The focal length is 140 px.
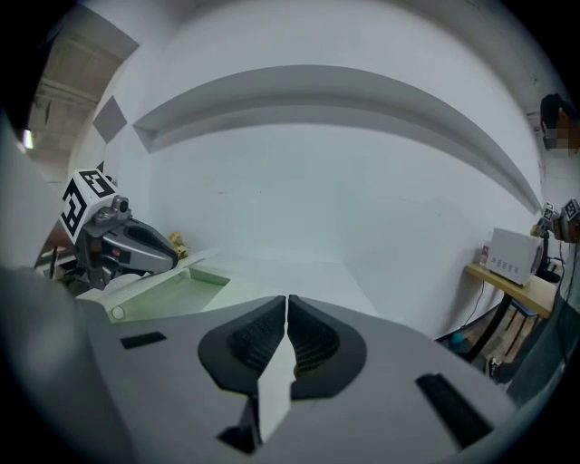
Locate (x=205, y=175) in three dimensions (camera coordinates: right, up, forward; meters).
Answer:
(-0.394, 0.249, 0.543)

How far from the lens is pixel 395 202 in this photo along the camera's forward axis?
1.620 ft

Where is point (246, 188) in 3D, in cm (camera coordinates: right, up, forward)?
(-18.4, 17.3, 53.8)

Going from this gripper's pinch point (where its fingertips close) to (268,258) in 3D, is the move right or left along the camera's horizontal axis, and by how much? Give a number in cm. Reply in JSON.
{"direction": "left", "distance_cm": 9.2}

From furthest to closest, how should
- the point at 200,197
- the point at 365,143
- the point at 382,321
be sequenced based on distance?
the point at 200,197 → the point at 365,143 → the point at 382,321

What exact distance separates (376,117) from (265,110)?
483 millimetres

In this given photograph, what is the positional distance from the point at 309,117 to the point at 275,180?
0.305 m

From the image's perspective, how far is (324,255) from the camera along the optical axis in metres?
0.558

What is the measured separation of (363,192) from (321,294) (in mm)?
414

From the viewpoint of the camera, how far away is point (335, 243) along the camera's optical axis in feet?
1.789

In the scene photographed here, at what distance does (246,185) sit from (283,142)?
9.04 inches

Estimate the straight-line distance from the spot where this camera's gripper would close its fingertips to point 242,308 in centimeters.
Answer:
3.5

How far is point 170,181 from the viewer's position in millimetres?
563

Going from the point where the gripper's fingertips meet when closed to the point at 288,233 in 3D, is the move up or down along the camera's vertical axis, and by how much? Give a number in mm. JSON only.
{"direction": "up", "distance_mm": 39}

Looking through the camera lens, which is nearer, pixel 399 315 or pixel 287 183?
pixel 287 183

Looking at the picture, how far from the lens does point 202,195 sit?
56.0cm

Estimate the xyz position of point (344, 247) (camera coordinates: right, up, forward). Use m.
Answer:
(0.221, -0.075, 0.545)

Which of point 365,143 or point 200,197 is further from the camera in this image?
point 200,197

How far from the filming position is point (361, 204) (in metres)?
0.510

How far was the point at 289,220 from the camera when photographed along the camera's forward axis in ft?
1.793

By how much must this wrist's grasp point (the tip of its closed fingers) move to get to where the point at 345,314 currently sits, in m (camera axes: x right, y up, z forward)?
(0.041, -0.001, -0.031)

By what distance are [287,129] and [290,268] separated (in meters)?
0.556

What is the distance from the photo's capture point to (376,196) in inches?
19.62

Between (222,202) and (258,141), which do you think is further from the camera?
(222,202)

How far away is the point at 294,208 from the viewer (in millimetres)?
537

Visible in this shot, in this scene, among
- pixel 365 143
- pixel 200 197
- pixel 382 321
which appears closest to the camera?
pixel 382 321

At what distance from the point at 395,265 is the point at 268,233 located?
0.599m
